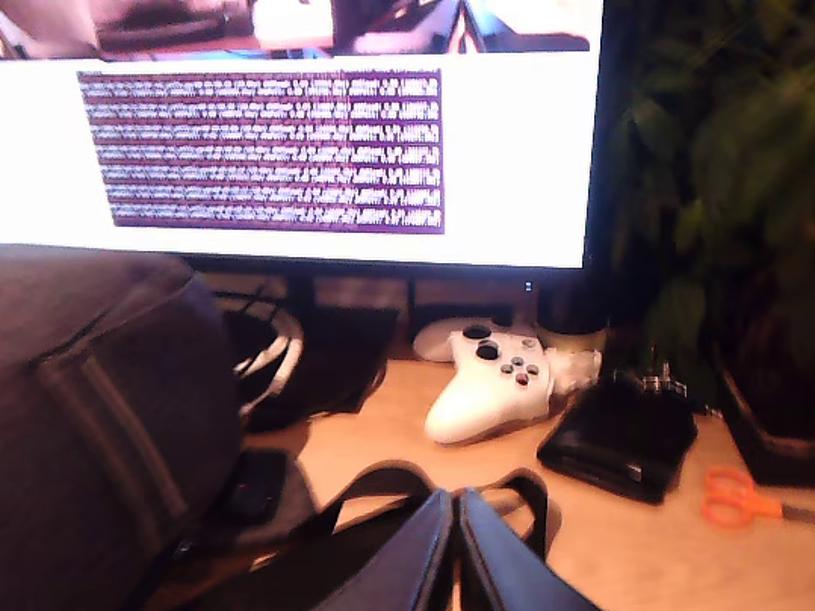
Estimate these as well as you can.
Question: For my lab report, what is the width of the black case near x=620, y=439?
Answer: Side to side, the width of the black case near x=620, y=439 is about 9.5 cm.

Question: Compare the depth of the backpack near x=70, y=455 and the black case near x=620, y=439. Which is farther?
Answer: Of the backpack near x=70, y=455 and the black case near x=620, y=439, the more remote from the camera is the black case.

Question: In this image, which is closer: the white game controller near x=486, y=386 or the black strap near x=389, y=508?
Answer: Between the white game controller near x=486, y=386 and the black strap near x=389, y=508, the lens is nearest to the black strap.

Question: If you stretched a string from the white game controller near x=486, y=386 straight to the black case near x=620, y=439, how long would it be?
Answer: The straight-line distance between the white game controller near x=486, y=386 and the black case near x=620, y=439 is 11.0 cm.

